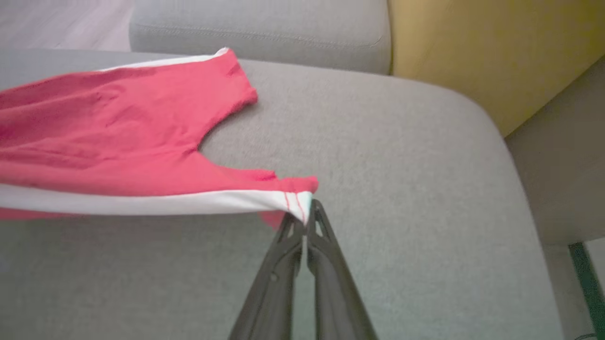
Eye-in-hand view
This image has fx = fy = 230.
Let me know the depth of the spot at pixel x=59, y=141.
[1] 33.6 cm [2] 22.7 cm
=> [2] 22.7 cm
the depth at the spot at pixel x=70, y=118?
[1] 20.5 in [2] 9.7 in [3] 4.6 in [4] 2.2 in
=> [2] 9.7 in
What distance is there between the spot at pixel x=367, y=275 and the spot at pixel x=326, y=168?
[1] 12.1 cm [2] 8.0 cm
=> [1] 12.1 cm
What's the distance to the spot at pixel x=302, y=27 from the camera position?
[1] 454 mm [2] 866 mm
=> [1] 454 mm
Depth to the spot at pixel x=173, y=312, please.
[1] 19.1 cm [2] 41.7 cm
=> [1] 19.1 cm
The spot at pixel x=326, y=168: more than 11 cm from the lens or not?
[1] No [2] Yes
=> [2] Yes
